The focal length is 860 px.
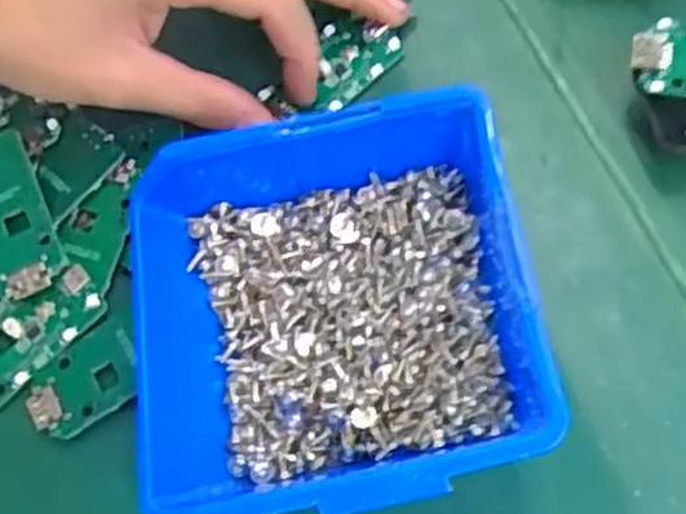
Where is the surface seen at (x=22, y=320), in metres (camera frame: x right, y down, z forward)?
(-0.114, 0.022, 0.327)

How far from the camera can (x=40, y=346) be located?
12.77 inches

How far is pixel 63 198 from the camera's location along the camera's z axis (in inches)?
13.16

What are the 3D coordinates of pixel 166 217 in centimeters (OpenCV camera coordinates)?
(-5.9, -1.4, 29.6)

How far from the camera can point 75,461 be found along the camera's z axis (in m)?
0.311

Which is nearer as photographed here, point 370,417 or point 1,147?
point 370,417

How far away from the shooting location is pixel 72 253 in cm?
33.1

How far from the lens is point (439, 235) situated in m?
0.287

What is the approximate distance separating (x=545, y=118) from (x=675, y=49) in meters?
0.053

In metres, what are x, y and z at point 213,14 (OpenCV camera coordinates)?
(-0.045, -0.084, 0.298)

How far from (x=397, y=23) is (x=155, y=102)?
0.324ft

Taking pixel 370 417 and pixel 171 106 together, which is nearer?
pixel 370 417

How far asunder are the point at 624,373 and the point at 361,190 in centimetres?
10.7

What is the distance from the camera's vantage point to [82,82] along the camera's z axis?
0.990 feet

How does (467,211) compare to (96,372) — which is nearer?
(467,211)

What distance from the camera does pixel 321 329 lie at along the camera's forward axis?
0.298 m

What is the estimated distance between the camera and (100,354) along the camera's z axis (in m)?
0.320

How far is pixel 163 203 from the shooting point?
11.52 inches

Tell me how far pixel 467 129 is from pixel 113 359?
5.87 inches

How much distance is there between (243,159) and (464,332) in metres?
0.090

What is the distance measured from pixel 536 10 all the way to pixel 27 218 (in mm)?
226
